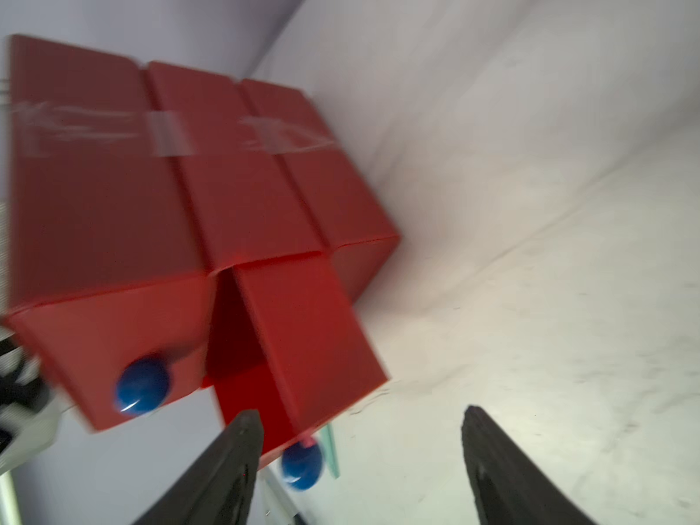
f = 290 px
The actual distance between pixel column 44, row 229 and pixel column 309, row 315 is close to 12.4 cm.
Comparing pixel column 53, row 173 and pixel column 290, row 455, the smaller distance from the camera belongs to pixel column 53, row 173.
The depth gap between pixel column 309, row 315 and the farther pixel column 419, row 327 is 8.5 cm.
Depth comparison of pixel column 95, row 426 and pixel column 44, row 229: the farther is pixel column 95, row 426.
The Euclidean distance from pixel column 290, row 455 to pixel column 419, row 327 measures 13.1 cm.
From the lens, pixel column 657, row 372 is about 13.6 cm away.
